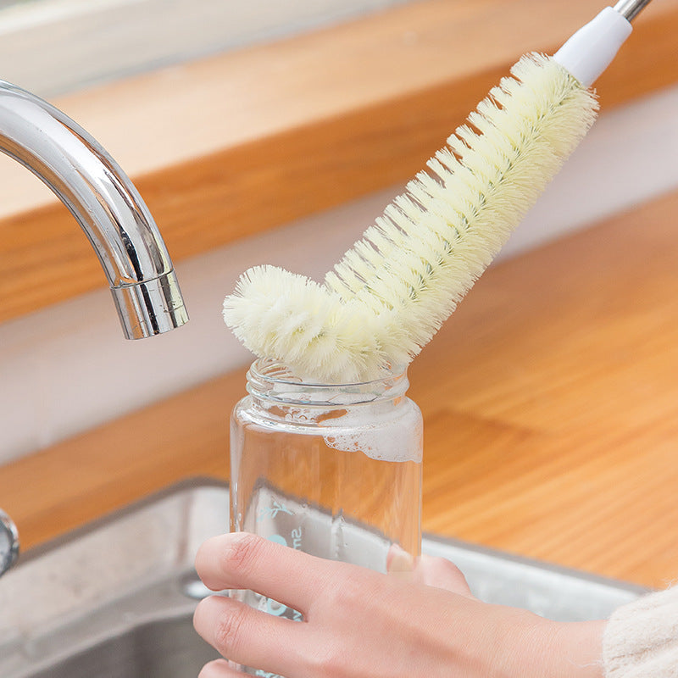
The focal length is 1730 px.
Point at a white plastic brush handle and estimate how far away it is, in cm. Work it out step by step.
Pixel: (594, 46)
Opposite edges: (570, 72), (622, 16)
Apparent size = sqrt((622 - 570)**2 + (72 - 16)**2) = 76 px
Real size ~ 2.5 cm
Depth = focal length * real size / apparent size = 1730 * 2.5 / 76 = 56.9 cm
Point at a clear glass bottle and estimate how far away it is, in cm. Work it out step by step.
Pixel: (327, 467)
Opposite edges: (248, 391), (416, 553)
Apparent size = sqrt((416 - 248)**2 + (553 - 391)**2) = 233 px
Real size ~ 8.1 cm
Depth = focal length * real size / apparent size = 1730 * 8.1 / 233 = 60.1 cm
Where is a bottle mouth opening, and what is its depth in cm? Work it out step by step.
Pixel: (320, 394)
Opposite edges: (247, 382), (405, 391)
Apparent size = sqrt((405 - 247)**2 + (391 - 382)**2) = 158 px
Real size ~ 5.3 cm
Depth = focal length * real size / apparent size = 1730 * 5.3 / 158 = 58.0 cm
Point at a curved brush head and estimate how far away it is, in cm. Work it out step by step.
Pixel: (422, 237)
Opposite edges: (285, 362), (587, 90)
Apparent size = sqrt((587 - 285)**2 + (362 - 90)**2) = 406 px
Real size ~ 13.4 cm
Depth = focal length * real size / apparent size = 1730 * 13.4 / 406 = 57.1 cm
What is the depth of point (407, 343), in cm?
56.6
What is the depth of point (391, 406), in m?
0.59
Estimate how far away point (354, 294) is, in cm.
58.5
